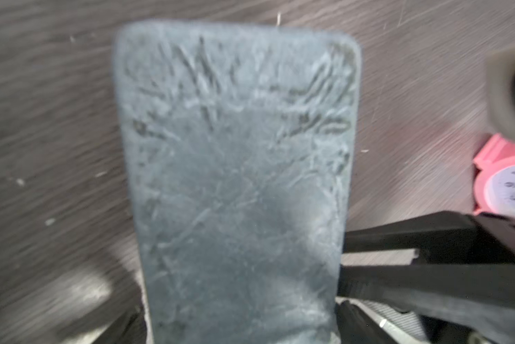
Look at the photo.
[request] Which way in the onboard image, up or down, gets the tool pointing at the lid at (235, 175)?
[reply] Up in the wrist-cam view.
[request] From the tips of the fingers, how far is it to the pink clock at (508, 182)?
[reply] It's 11.8 inches.
